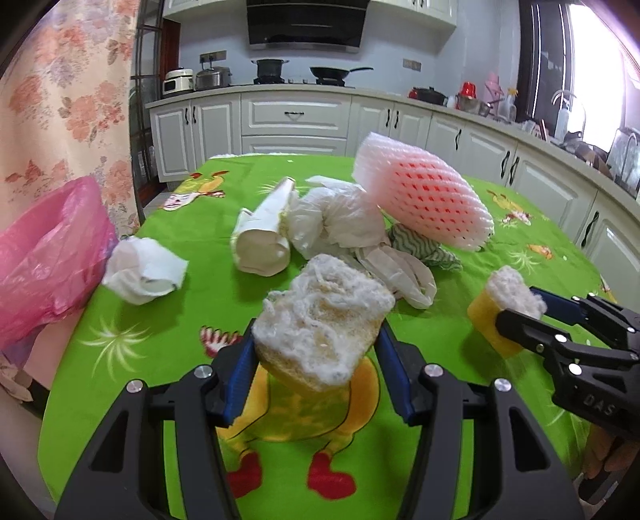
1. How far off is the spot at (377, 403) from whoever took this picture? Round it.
I'd estimate 13 centimetres.
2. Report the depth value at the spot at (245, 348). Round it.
The camera is 9 centimetres from the spot at (245, 348).
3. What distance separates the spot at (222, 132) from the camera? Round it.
I'd say 147 centimetres.
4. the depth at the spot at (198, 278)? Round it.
Approximately 19 centimetres.
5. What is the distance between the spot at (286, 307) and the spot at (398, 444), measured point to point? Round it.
My estimate is 10 centimetres.
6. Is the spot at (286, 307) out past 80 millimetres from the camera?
Yes
